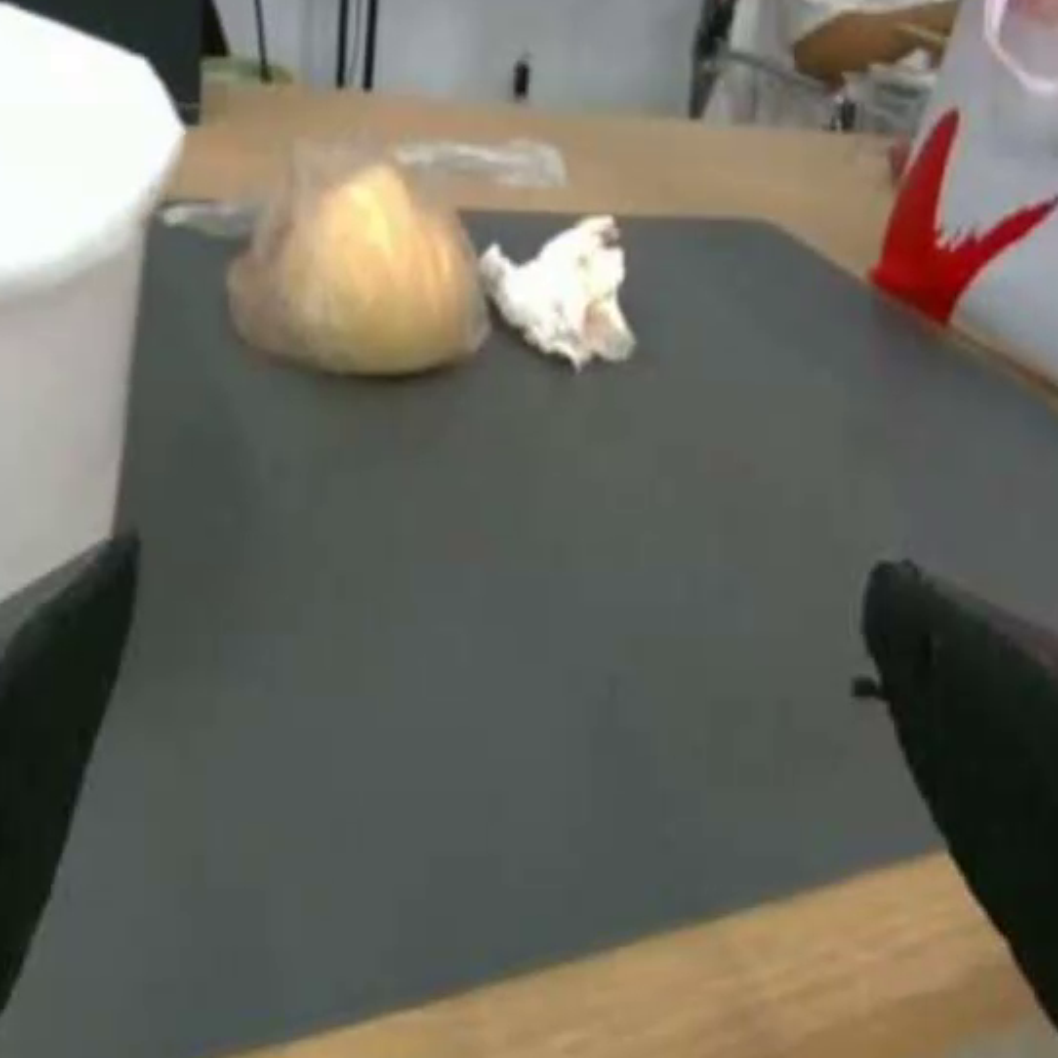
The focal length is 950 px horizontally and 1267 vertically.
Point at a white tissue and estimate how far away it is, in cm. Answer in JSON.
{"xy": [559, 297], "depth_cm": 40.4}
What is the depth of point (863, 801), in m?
0.237
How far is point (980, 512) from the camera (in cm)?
35.5
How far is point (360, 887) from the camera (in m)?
0.198
